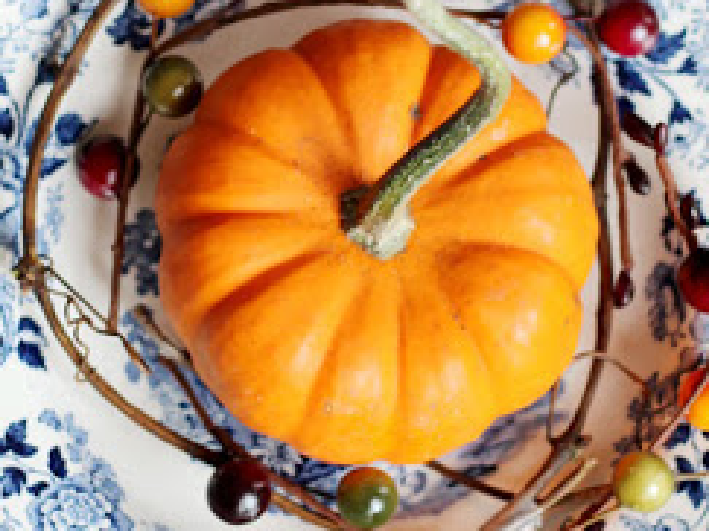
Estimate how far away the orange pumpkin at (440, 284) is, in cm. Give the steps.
Opposite edges: (368, 19), (368, 466)
Physical size ≈ 9.1 cm
Size in pixels = 466 - 19 = 447 px
Focal length ≈ 3580 px
Depth = focal length · physical size / size in pixels = 3580 · 9.1 / 447 = 72.9 cm
